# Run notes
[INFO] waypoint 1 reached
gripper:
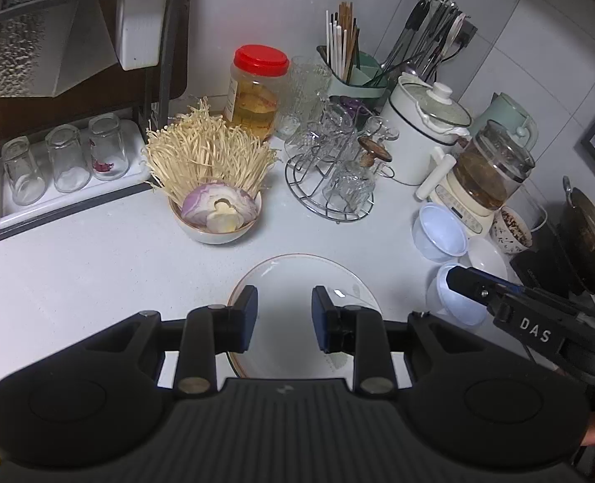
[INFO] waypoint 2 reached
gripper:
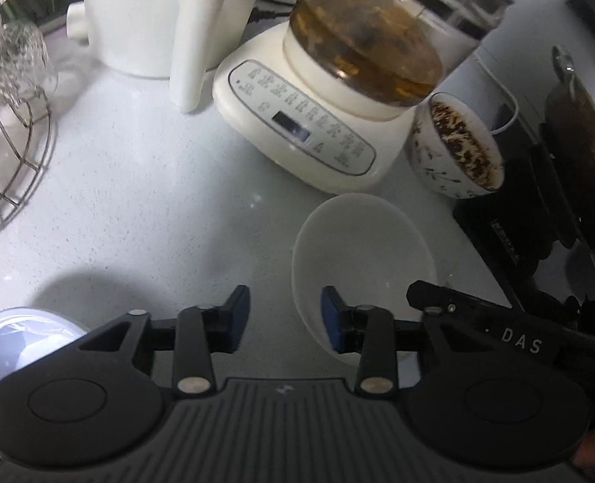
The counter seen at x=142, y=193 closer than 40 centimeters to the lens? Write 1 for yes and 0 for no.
1
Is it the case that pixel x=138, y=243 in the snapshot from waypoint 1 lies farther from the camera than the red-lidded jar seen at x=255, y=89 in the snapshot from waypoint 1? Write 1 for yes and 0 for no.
0
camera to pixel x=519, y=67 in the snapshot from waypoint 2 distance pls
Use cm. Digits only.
51.1
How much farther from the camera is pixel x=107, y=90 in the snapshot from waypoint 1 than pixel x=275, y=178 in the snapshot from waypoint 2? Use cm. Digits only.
6.8
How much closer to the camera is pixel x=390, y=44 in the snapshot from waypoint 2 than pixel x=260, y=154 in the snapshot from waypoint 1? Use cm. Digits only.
20.2
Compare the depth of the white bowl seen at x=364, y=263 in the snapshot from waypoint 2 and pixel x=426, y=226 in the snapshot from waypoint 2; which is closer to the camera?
white bowl seen at x=364, y=263 in the snapshot from waypoint 2
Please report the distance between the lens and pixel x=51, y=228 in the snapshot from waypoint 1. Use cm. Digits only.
32.9
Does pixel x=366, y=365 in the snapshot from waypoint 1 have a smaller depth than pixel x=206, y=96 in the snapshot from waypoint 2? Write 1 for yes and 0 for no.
1
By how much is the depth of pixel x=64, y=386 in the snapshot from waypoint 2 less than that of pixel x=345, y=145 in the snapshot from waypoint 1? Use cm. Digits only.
39.2
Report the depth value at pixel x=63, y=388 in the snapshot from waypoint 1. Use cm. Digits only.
4.9
